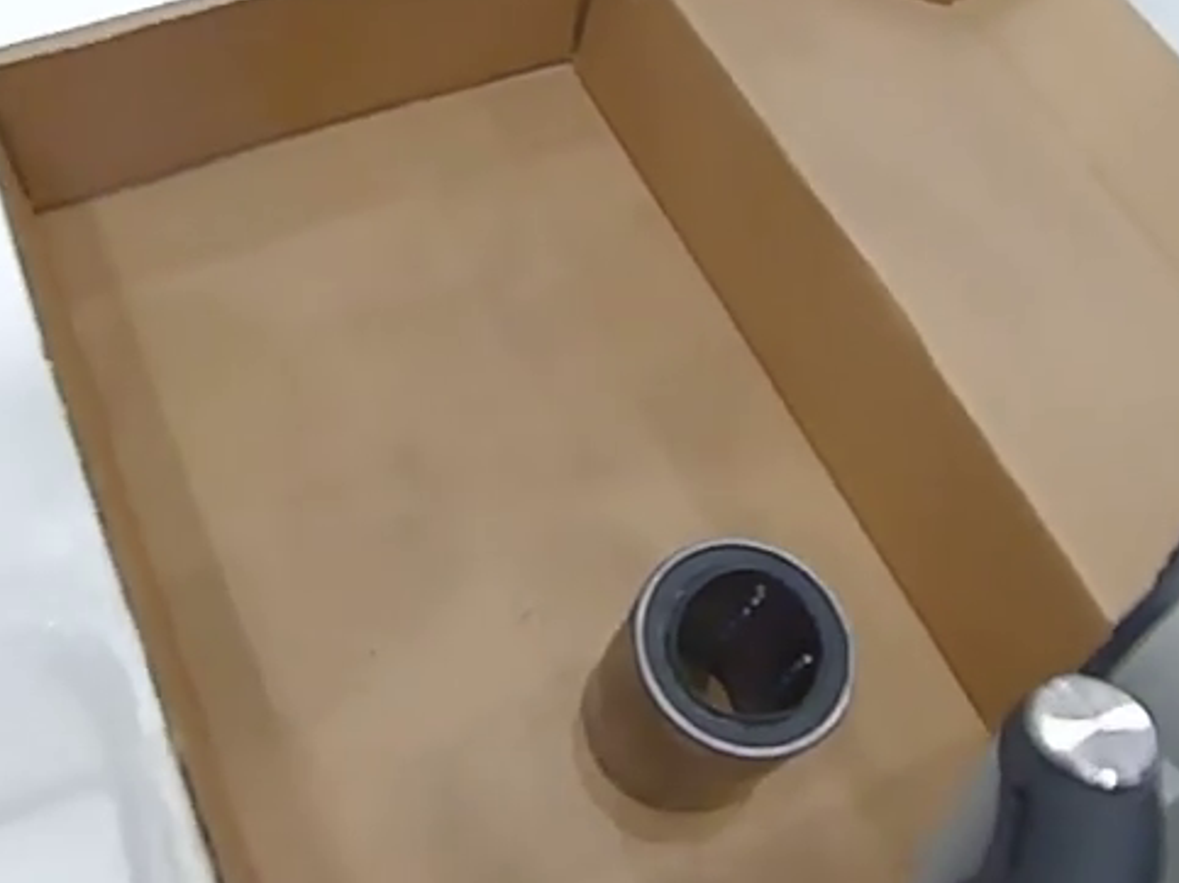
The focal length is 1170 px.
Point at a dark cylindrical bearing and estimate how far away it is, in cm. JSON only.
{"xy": [738, 625], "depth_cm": 28.2}
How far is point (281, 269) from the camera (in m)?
0.38
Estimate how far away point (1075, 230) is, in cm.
40.4
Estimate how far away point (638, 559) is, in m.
0.34
